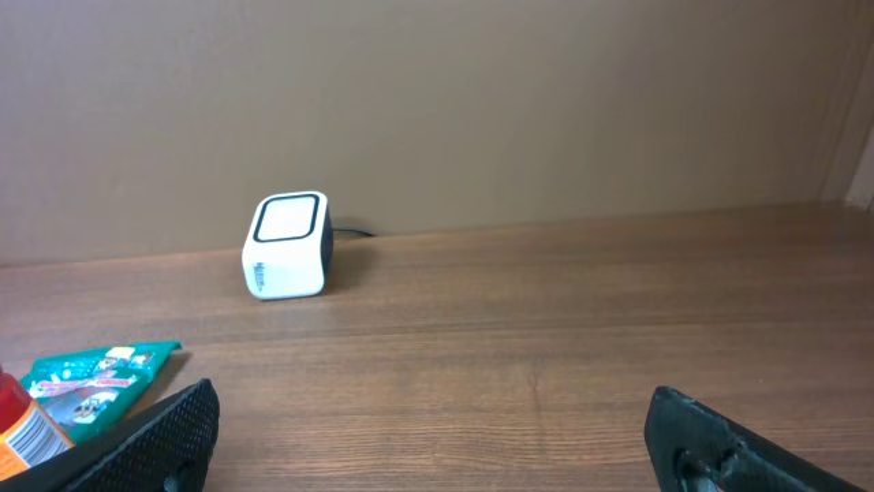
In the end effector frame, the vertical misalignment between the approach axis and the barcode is 4.1 inches down.
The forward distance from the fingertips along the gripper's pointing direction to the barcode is 3.1 inches.
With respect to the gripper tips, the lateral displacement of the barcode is 7.5 inches left.
